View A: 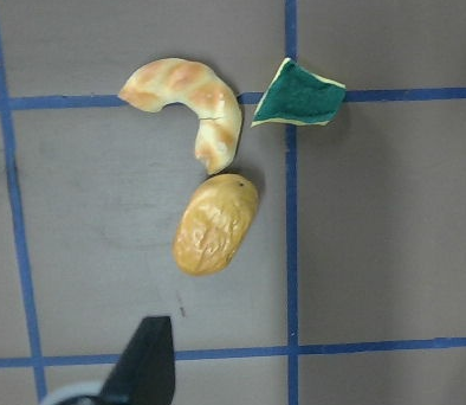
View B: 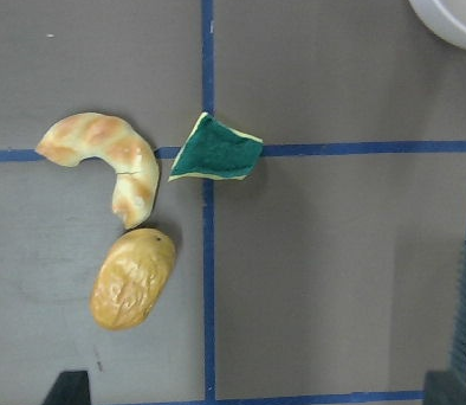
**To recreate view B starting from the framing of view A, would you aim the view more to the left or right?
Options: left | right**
right

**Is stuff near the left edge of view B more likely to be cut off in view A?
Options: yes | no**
no

